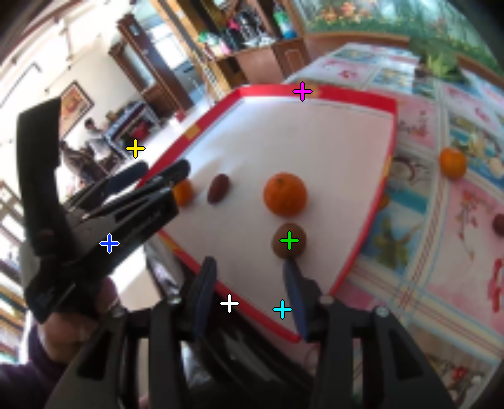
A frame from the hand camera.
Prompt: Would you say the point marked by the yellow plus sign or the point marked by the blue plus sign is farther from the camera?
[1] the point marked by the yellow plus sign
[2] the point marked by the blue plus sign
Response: 1

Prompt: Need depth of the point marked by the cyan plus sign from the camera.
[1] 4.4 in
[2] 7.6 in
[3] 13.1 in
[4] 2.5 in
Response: 1

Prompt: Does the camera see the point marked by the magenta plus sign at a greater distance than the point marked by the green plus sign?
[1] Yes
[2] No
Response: 1

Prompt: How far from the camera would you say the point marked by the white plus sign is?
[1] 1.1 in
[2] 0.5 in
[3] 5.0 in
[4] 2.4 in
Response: 3

